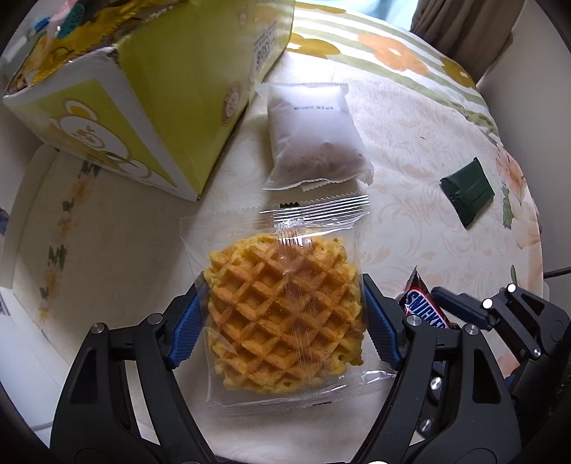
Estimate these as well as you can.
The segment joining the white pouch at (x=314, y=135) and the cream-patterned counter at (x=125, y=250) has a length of 163 millimetres.
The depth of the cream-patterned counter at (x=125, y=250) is 136 millimetres.
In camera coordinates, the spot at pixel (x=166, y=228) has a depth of 144 millimetres.
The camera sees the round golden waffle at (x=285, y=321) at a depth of 91 millimetres.
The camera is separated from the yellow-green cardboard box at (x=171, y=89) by 71 millimetres.
